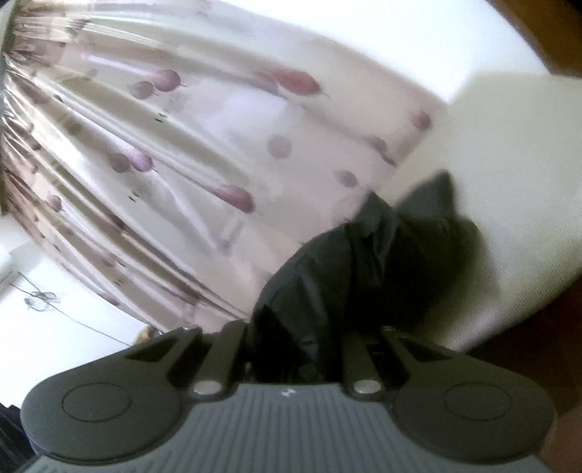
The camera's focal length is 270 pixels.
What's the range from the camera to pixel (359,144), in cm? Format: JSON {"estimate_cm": 75.1}
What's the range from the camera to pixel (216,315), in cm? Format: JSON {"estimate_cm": 120.1}
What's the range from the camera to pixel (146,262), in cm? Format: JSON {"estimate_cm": 113.0}
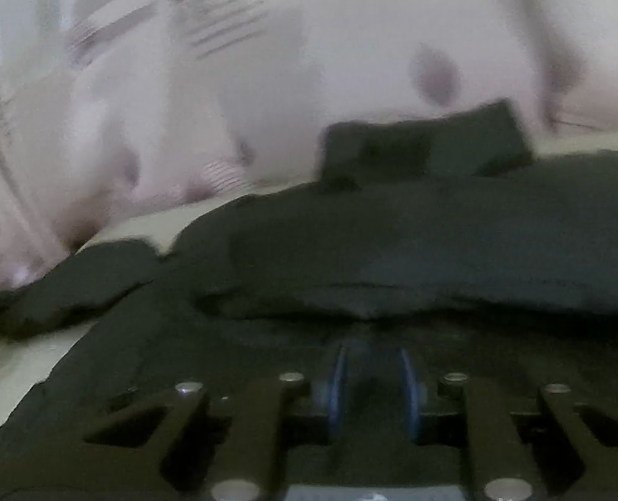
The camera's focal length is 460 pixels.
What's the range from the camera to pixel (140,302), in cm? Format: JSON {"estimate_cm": 43.4}
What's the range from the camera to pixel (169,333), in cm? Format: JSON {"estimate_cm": 38.8}
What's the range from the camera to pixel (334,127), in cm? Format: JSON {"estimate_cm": 53.2}
